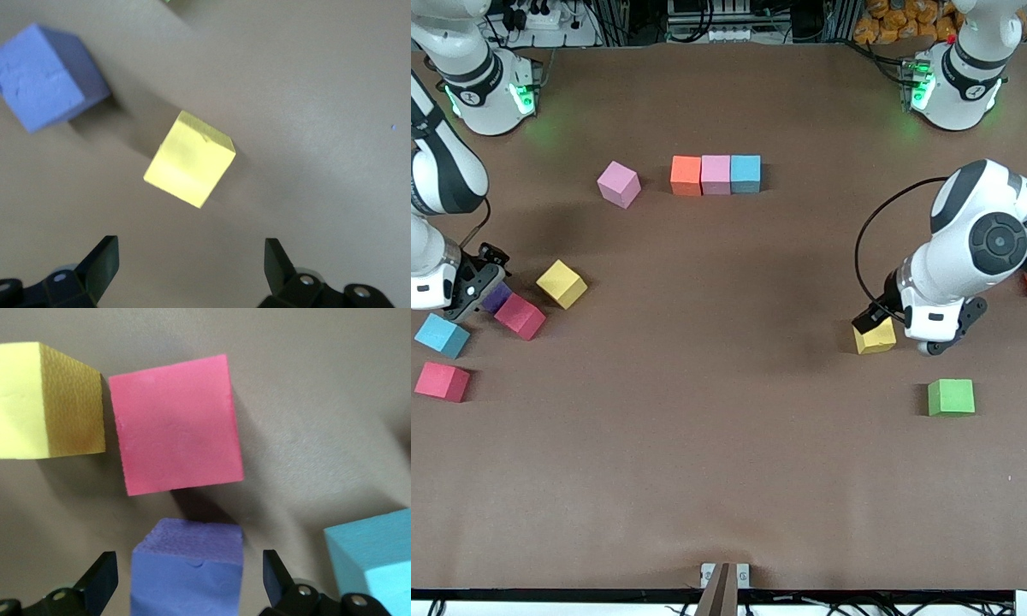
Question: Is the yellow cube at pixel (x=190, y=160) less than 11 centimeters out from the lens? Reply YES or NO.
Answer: NO

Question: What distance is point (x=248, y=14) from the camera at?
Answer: 23.1 centimeters

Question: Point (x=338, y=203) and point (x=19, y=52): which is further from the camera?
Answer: point (x=338, y=203)

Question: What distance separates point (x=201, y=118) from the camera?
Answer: 26.3 centimeters

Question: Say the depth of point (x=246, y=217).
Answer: 30.4 centimeters

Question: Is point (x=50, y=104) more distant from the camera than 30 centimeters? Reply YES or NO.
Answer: NO

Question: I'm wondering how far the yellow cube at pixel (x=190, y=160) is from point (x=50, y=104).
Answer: 12.1 centimeters

